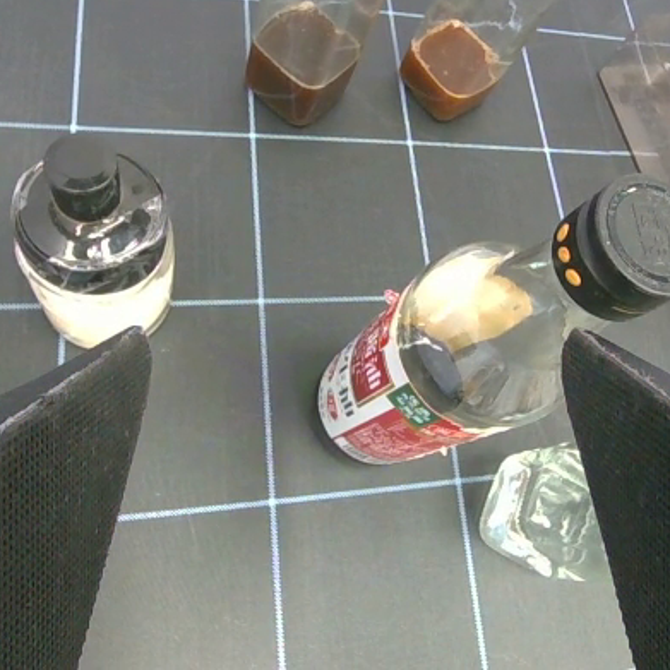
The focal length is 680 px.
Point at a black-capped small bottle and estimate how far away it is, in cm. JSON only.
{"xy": [88, 208], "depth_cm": 24.1}
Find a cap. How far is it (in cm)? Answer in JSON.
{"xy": [629, 251], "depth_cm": 15.2}
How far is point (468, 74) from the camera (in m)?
0.43
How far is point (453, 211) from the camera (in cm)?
43.8
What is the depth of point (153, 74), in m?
0.41
